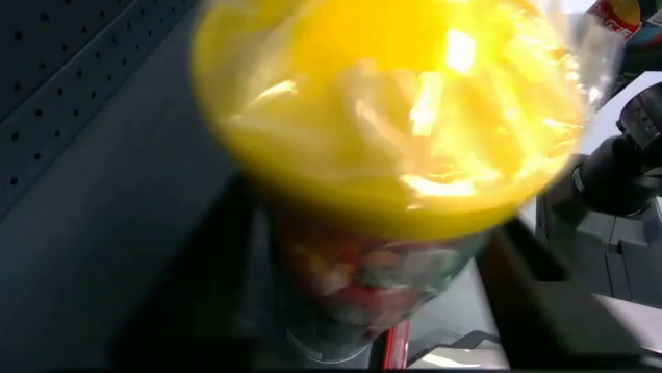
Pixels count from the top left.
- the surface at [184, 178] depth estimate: 28.8 cm
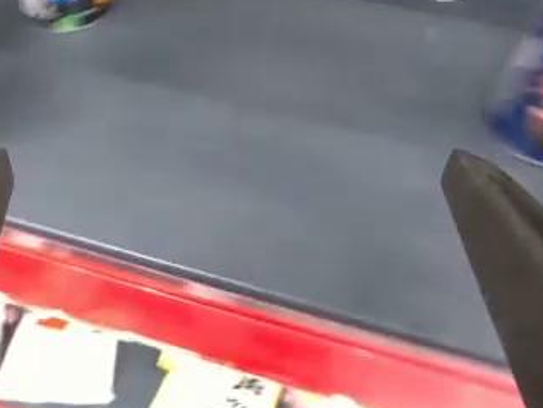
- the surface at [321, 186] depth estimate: 33.4 cm
